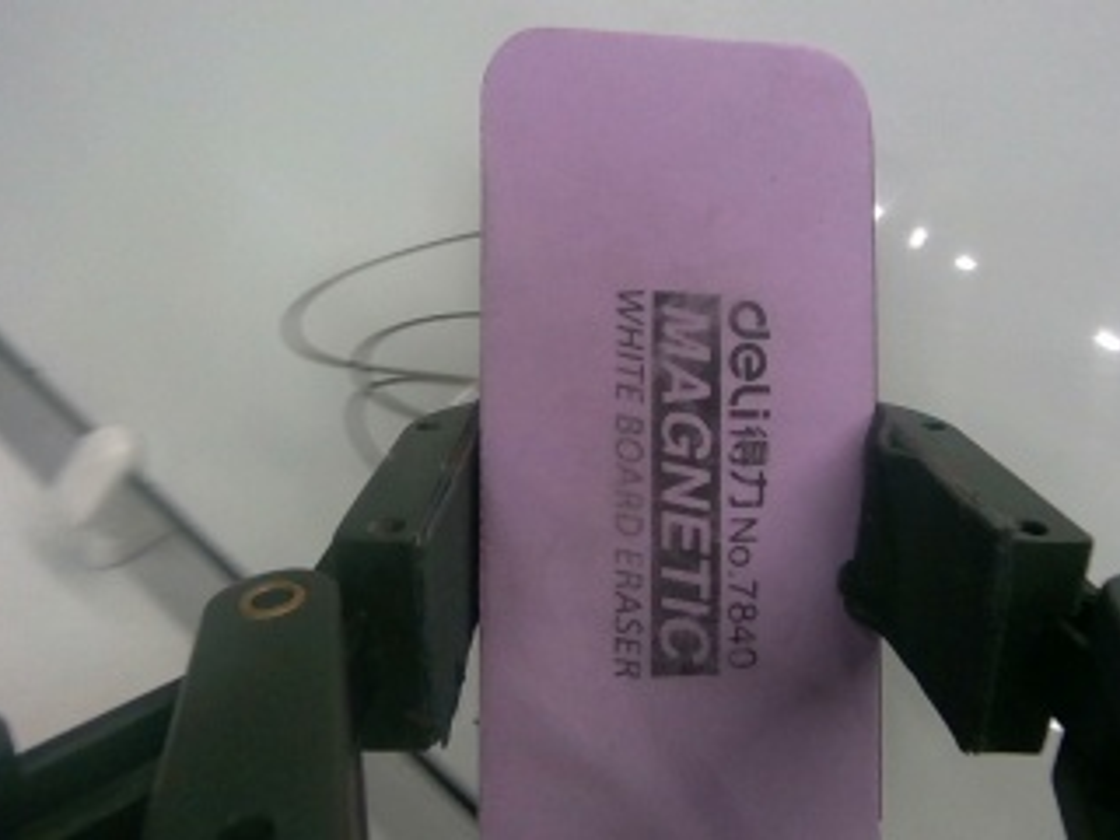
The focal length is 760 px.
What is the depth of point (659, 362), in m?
0.09
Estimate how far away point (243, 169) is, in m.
0.16
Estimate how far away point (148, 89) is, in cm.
16.5
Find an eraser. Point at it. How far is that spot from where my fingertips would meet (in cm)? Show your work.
Where the fingertips would meet: at (664, 463), depth ≈ 11.2 cm
Eraser: at (680, 663), depth ≈ 8.8 cm
Ahead = object depth − fingertip depth = 8.8 − 11.2 = -2.4 cm
Right of the fingertips ≈ 0.0 cm
Down from the fingertips ≈ 2.2 cm
Straight-line distance = √(ahead² + right² + down²) = √((-2.4)² + 0.0² + 2.2²) = 3.3 cm
